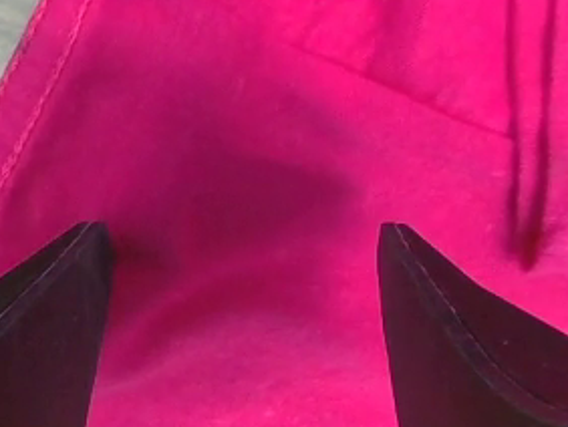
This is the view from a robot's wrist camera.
- Point [17, 55] is how far from the camera, in millimeters?
- 153 mm
- Point [289, 317] is how far from the camera, in millimeters?
- 168 mm
- Point [480, 313] is how far from the camera, in millimeters?
- 101 mm
- Point [377, 293] is how far from the camera, in millimeters?
- 169 mm
- Point [430, 67] is how far from the camera, in millimeters?
- 146 mm
- Point [460, 359] is how far from the camera, in millimeters?
- 88 mm
- how far apart point [289, 317] and point [377, 293]
Use millimeters.
- 19 mm
- what is distance between point [103, 170] and point [480, 313]
Use millimeters.
- 85 mm
